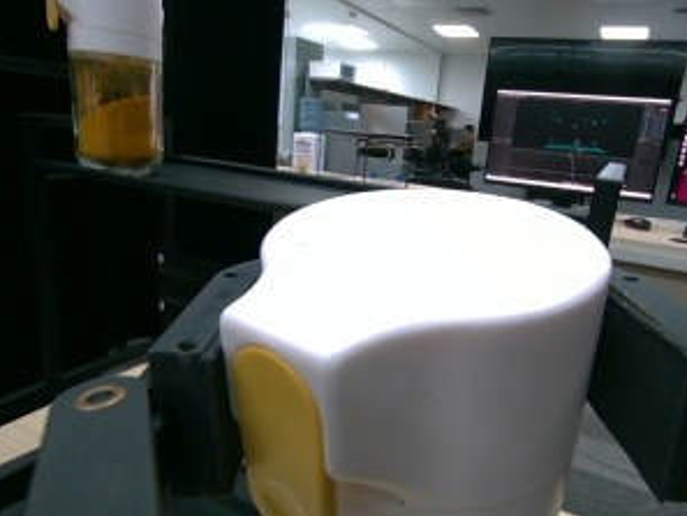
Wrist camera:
what's the real distance the spot at (362,436) to the spot at (327,239)
A. 4 centimetres
B. 12 centimetres
C. 6 centimetres
D. 22 centimetres
A
Let me check the distance from the spot at (35,17) to the spot at (611,112).
A. 307 centimetres
B. 926 centimetres
C. 177 centimetres
D. 533 centimetres
C
What is the true 3D distance from the spot at (588,114) to the spot at (403,417)?
A. 375 centimetres
B. 707 centimetres
C. 106 centimetres
D. 199 centimetres
D
Tell me the distance between the camera and the spot at (362,436).
A. 3 centimetres
B. 13 centimetres
C. 28 centimetres
D. 6 centimetres
D
the spot at (403,417) or the spot at (327,239) nearer to camera
A. the spot at (403,417)
B. the spot at (327,239)
A
Which is nearer to the camera, would you say: the spot at (35,17) or the spot at (611,112)?
A. the spot at (611,112)
B. the spot at (35,17)
B
The spot at (588,114) is how far from the camera?
A. 40 centimetres
B. 177 centimetres
C. 84 centimetres
B
please estimate depth for the spot at (315,433)
A. 4 centimetres
B. 6 centimetres
C. 10 centimetres
B
